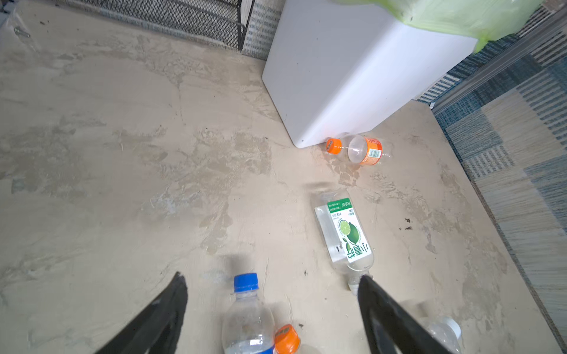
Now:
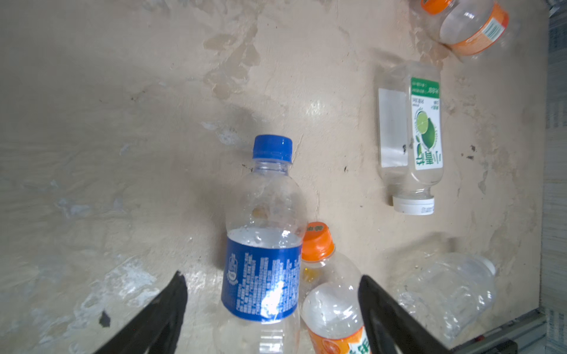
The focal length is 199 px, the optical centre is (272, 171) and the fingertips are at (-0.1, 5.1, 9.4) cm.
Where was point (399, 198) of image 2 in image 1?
[350, 284]
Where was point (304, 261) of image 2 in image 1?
out of view
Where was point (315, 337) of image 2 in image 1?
out of view
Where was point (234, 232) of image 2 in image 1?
[228, 350]
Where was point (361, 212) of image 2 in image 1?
[327, 303]
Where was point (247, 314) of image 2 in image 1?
out of view
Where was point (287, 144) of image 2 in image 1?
[253, 277]
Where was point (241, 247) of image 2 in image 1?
out of view
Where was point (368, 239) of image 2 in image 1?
[339, 326]
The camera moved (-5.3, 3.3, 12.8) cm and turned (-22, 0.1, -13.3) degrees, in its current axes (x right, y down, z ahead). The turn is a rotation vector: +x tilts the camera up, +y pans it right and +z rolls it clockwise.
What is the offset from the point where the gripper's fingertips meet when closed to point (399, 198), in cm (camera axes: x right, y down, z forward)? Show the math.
Match in image 1: (350, 284)
Lens distortion: small
Without the rotation = (350, 284) rotated by (22, -0.1, 13.3) degrees = (323, 210)
Parallax in x = 323 - 399 = -76 px
Pixels from centre = 323 - 272 = 51 px
Depth = (focal length * move right - pixels from centre * move ahead) / parallax = (199 * (-5.3) - 51 * 12.8) / (-76) = (-1054.7 - 652.8) / (-76) = -1707.5 / (-76) = 22.5 cm
Right of the camera = (x - centre x) * depth / focal length = (399 - 272) * 22.5 / 199 = 14.4 cm
Down from the camera = (y - centre y) * depth / focal length = (198 - 171) * 22.5 / 199 = 3.1 cm
From the fingertips = (right, down, depth) - fingertips = (14.4, 3.1, 22.5) - (-0.1, 5.1, 9.4) = (14.5, -2.0, 13.1) cm
Between the fingers? no
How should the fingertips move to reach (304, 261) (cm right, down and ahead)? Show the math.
Match in image 1: out of view, so can't triangulate
Depth by eye ~ 16.3 cm
Right of the camera ~ 2.6 cm
Down from the camera ~ 7.0 cm
From the fingertips = (right, down, depth) - fingertips = (2.6, 7.0, 16.3) - (-0.1, 5.1, 9.4) = (2.7, 1.9, 6.9) cm
Between the fingers? no
